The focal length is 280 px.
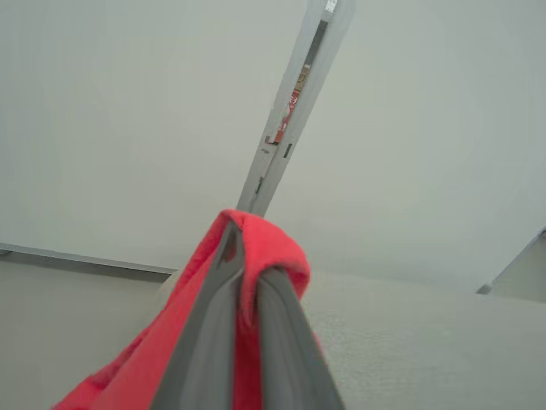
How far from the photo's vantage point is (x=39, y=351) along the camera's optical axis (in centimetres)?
49.0

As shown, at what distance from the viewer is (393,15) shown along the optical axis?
1.796ft

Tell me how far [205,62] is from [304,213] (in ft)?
1.40

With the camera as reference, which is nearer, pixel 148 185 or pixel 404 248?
pixel 148 185

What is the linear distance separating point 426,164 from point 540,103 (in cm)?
29.2

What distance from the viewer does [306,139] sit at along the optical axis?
64.1 cm

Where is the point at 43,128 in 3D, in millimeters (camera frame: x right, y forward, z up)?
(-455, 495, 153)

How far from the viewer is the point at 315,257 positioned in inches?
32.61

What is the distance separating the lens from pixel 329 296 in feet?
1.41

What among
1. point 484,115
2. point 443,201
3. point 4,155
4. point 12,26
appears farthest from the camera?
point 443,201

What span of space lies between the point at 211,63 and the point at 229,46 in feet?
0.15

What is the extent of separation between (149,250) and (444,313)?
645mm

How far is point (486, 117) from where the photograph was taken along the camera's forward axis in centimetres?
70.0

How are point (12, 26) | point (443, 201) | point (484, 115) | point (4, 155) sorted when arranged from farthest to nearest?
point (443, 201) > point (484, 115) > point (4, 155) > point (12, 26)

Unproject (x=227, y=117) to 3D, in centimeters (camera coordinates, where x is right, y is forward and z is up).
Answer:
(-9.4, 57.7, 18.4)

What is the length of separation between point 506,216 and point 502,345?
54.2 centimetres

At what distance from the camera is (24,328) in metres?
0.51

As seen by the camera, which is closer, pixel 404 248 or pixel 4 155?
pixel 4 155

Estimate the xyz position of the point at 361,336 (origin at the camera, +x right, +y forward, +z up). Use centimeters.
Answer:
(11.4, 37.9, -17.1)

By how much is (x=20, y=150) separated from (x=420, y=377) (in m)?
0.78

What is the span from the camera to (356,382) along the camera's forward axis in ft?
1.03

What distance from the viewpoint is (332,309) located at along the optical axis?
405 mm

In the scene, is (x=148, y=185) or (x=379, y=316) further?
(x=148, y=185)
